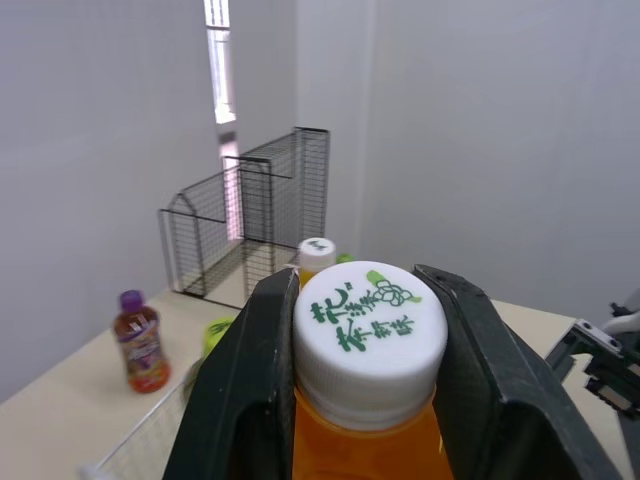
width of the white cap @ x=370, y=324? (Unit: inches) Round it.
1 in
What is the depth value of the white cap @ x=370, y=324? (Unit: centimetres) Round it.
8 cm
